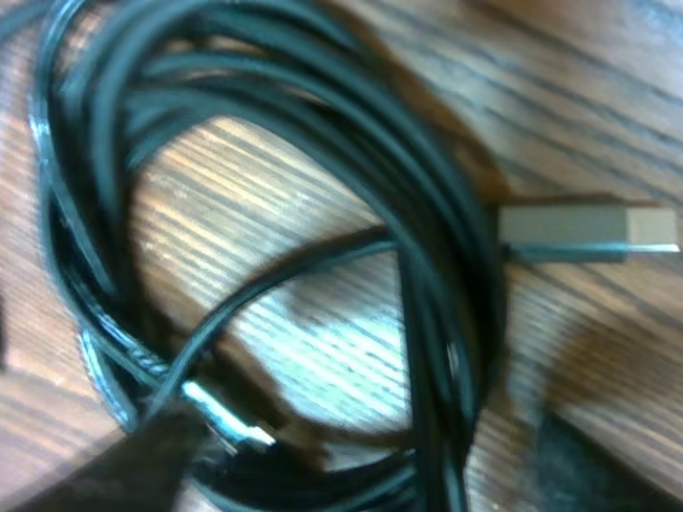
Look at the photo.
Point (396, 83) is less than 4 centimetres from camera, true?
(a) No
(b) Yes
(a) No
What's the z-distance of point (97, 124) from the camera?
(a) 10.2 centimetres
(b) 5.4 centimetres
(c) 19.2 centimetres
(a) 10.2 centimetres
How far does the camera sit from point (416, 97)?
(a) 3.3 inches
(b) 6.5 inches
(a) 3.3 inches
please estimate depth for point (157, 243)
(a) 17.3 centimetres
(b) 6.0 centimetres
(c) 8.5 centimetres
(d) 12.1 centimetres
(d) 12.1 centimetres
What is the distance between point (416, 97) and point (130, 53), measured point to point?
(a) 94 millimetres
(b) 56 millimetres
(b) 56 millimetres
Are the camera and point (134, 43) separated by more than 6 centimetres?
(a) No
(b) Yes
(b) Yes
